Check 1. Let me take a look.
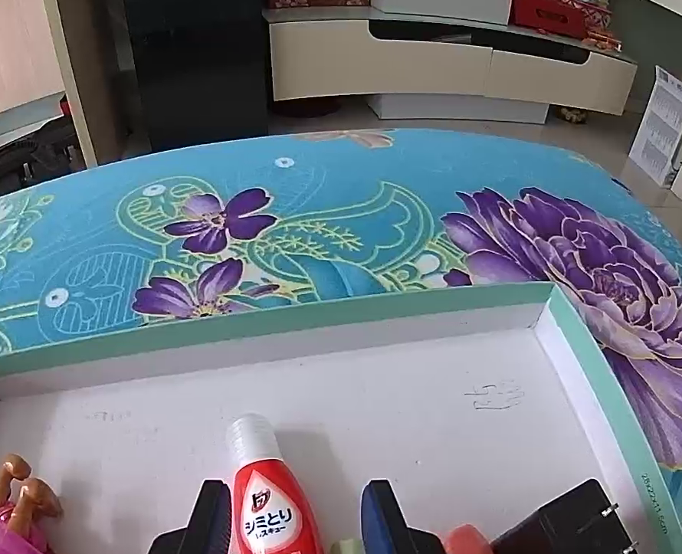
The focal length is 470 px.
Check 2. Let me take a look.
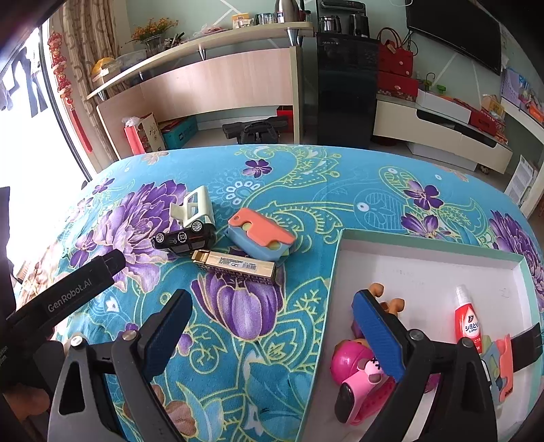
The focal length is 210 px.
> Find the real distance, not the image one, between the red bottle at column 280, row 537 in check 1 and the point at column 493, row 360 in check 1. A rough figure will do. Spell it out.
one hundred thirty-four millimetres
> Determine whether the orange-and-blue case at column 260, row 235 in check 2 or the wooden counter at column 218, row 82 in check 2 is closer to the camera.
the orange-and-blue case
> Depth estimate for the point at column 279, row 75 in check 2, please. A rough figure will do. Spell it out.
one thousand nine millimetres
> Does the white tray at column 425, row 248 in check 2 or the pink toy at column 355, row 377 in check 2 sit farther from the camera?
the white tray
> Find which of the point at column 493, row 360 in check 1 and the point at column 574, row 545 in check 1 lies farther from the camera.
the point at column 493, row 360 in check 1
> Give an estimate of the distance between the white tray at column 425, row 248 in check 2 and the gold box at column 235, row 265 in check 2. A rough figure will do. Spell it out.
one hundred ninety-one millimetres
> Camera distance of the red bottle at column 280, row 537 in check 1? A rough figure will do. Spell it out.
one hundred thirty-four millimetres
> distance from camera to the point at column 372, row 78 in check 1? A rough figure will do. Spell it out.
one thousand two hundred sixty millimetres
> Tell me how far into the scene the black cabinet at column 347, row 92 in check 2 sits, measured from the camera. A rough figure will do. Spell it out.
eight hundred seventy-nine millimetres
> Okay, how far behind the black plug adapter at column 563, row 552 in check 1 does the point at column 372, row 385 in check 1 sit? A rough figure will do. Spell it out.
ninety-eight millimetres
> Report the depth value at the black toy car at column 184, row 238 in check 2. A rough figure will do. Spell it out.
one hundred ninety-eight millimetres
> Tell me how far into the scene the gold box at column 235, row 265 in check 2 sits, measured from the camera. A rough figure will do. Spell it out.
one hundred eighty-six millimetres
